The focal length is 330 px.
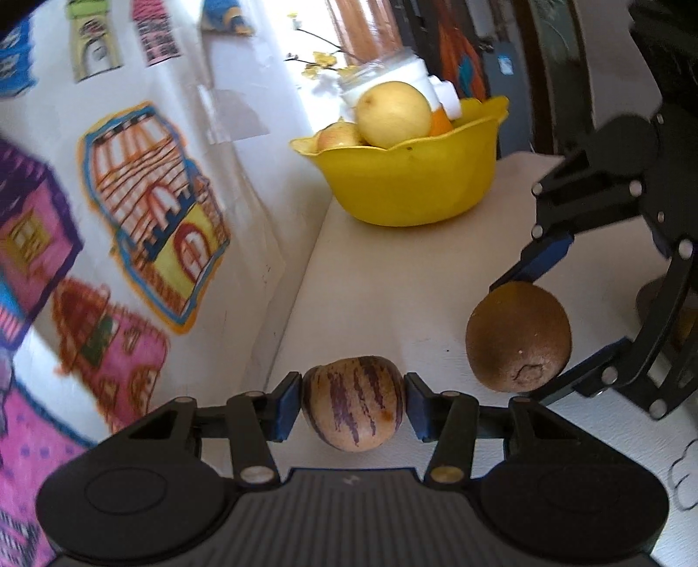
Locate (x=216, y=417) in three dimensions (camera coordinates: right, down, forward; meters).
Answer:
(-0.044, 0.037, 0.093)

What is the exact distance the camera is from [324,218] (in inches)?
14.51

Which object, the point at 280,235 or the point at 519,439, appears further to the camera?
the point at 280,235

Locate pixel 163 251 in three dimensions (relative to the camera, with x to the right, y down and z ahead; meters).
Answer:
(-0.089, -0.024, 0.133)

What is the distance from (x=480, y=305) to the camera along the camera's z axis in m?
0.155

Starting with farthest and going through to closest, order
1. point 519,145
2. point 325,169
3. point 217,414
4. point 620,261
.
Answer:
point 519,145 → point 325,169 → point 620,261 → point 217,414

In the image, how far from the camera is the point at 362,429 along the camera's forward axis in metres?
0.129

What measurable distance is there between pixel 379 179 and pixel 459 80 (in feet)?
2.374

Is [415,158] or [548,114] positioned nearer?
[415,158]

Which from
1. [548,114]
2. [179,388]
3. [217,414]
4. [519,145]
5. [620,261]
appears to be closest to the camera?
[217,414]

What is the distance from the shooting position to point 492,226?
0.269 meters

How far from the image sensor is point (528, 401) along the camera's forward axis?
0.091 m

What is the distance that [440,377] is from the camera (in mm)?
175

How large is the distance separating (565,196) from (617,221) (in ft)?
0.110

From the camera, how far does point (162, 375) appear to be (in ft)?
0.393

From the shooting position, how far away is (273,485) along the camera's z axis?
55mm

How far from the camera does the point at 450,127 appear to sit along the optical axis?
0.852 feet

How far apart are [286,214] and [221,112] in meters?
0.112

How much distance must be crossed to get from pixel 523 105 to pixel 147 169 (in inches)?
75.41

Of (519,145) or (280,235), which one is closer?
(280,235)

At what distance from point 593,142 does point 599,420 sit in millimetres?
145

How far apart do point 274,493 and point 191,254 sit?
13.6 cm

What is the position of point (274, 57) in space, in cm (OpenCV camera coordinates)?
(-8.3, -26.1, 26.6)
